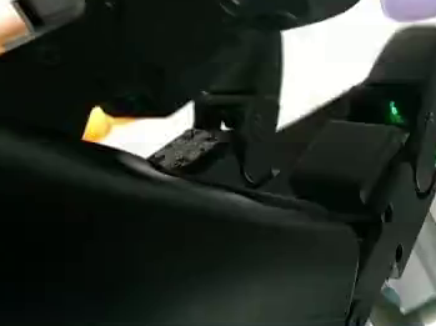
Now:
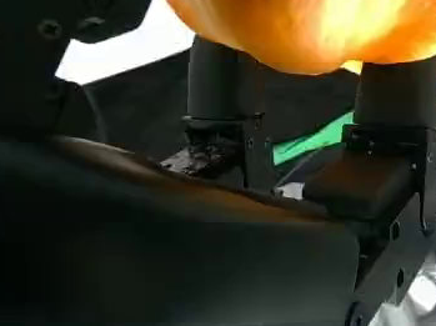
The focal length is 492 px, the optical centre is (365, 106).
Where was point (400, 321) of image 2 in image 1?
out of view
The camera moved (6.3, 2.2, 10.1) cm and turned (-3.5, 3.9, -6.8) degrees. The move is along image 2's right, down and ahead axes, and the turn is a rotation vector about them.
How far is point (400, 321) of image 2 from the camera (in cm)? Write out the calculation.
Match in image 1: out of view, so can't triangulate
Depth ~ 161.8 cm
